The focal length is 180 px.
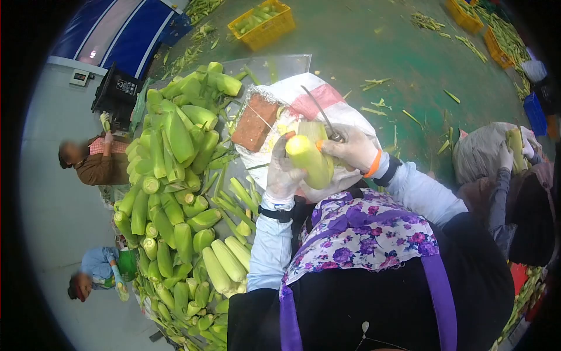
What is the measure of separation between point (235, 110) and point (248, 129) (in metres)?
0.167

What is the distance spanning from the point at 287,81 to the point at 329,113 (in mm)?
201

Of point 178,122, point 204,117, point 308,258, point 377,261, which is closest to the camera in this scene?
point 377,261

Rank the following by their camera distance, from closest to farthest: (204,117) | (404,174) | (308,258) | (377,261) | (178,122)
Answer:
(377,261) → (308,258) → (404,174) → (178,122) → (204,117)

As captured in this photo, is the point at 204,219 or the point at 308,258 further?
the point at 204,219

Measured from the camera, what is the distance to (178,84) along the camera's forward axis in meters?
0.614

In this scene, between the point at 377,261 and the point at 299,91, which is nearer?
the point at 377,261

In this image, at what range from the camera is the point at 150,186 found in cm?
53.8

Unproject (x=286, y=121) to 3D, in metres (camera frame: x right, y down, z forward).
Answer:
(-0.033, -0.203, 0.602)

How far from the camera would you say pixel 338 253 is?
0.226 metres

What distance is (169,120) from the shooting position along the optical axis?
494mm

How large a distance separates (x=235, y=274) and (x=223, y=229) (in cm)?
20.5

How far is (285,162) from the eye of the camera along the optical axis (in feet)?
1.214

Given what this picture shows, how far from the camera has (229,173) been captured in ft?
2.235

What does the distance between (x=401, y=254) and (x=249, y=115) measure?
0.606m

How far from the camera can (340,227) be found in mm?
285

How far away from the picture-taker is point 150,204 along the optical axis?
60.7 centimetres

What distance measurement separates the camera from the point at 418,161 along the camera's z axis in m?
1.258

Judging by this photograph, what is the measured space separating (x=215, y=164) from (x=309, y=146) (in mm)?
507

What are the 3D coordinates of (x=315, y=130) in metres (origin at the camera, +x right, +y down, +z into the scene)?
(0.036, -0.093, 0.324)

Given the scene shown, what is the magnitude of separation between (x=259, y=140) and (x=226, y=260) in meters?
0.444

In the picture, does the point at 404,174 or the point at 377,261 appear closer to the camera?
the point at 377,261

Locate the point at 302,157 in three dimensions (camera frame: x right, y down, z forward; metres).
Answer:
(0.011, -0.038, 0.299)
